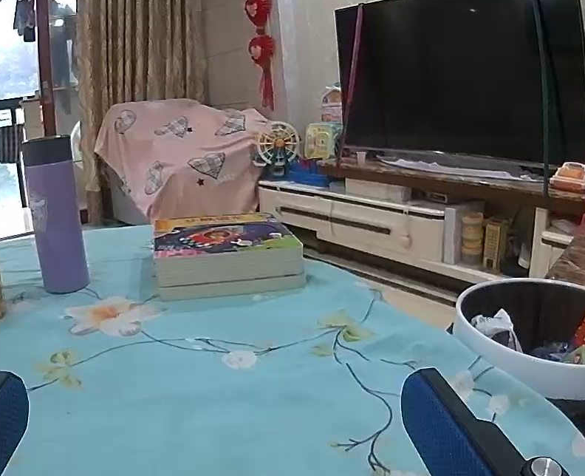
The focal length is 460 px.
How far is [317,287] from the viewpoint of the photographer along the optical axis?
1.675 feet

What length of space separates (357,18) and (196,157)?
1013 mm

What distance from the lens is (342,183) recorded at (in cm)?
210.9

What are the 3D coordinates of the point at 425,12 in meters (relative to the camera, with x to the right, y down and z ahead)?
(0.586, -0.917, 1.725)

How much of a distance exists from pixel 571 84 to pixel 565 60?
3.48 inches

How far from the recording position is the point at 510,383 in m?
0.310

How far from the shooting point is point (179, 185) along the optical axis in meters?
2.115

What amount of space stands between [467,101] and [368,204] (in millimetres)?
571

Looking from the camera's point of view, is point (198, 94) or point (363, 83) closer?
point (363, 83)

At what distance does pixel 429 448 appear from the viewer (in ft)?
0.325

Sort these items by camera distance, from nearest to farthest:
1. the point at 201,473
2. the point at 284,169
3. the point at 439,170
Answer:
the point at 201,473, the point at 439,170, the point at 284,169

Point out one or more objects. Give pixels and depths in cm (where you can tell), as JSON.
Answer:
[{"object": "white-rimmed trash bin", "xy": [555, 381], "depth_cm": 30.3}, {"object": "desk", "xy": [179, 403]}, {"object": "purple flask", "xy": [58, 214], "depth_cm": 48.8}]

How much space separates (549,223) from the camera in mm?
1368

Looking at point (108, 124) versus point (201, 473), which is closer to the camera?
point (201, 473)

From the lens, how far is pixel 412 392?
110 millimetres

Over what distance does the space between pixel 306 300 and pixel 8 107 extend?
320.2cm

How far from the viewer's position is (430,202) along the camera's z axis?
1705 mm

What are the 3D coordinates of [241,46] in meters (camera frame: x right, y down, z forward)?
(-0.282, -1.173, 2.695)
